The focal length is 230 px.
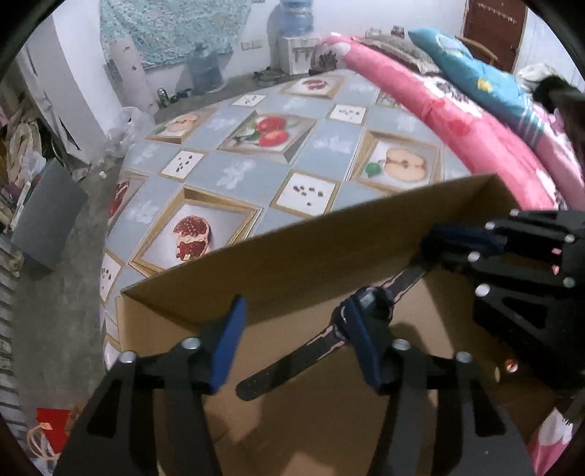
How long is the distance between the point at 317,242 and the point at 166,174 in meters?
0.294

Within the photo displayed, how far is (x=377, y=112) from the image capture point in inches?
13.12

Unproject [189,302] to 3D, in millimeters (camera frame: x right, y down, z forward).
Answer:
(-72, 40, 142)

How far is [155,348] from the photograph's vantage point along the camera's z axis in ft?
0.358

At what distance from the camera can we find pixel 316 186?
10.54 inches

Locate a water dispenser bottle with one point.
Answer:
(298, 16)

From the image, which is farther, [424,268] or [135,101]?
[135,101]

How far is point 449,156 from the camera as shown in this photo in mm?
270

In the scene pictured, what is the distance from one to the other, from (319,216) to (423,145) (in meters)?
0.293

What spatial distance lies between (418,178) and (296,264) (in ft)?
0.750

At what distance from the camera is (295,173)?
0.280 meters

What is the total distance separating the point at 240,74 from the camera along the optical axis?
1485 millimetres

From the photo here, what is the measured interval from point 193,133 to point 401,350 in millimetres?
435

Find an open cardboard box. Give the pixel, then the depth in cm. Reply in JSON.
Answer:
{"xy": [292, 264], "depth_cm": 14.9}

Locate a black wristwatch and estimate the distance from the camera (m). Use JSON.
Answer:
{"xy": [329, 336], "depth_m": 0.183}

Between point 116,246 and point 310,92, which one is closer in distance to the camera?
point 116,246

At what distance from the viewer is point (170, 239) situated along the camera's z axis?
25.0 centimetres

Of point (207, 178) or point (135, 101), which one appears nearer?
point (207, 178)

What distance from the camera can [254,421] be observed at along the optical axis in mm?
159

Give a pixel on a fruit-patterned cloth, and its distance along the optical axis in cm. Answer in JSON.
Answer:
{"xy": [255, 161], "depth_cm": 29.7}

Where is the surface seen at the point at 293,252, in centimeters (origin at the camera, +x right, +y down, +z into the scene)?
(0.0, 0.4, 13.7)
